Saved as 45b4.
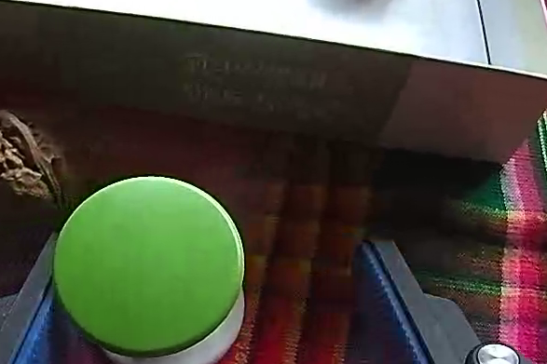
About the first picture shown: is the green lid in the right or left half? left
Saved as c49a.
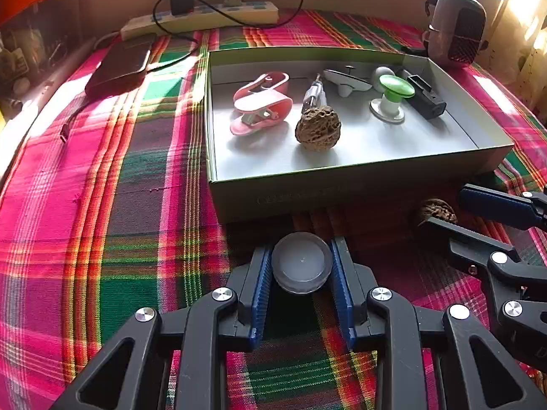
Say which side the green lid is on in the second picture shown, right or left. right
